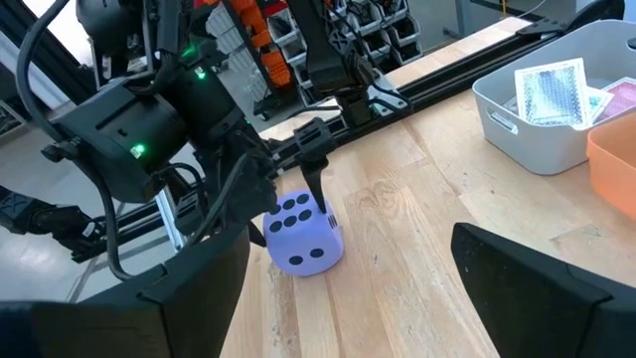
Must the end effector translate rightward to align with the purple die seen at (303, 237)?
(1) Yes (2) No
(2) No
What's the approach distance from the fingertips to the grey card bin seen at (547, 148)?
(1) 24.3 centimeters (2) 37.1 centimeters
(1) 24.3 centimeters
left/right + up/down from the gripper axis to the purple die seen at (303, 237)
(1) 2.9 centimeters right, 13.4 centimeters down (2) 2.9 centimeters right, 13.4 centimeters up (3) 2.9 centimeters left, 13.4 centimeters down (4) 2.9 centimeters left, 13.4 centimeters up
(3) 2.9 centimeters left, 13.4 centimeters down
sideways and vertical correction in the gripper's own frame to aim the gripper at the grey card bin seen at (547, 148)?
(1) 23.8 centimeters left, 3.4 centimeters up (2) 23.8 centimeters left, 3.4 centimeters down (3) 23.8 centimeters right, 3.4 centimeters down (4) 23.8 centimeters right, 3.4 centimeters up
(3) 23.8 centimeters right, 3.4 centimeters down
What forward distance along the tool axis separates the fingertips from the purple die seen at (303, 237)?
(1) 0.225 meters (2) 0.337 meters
(1) 0.225 meters
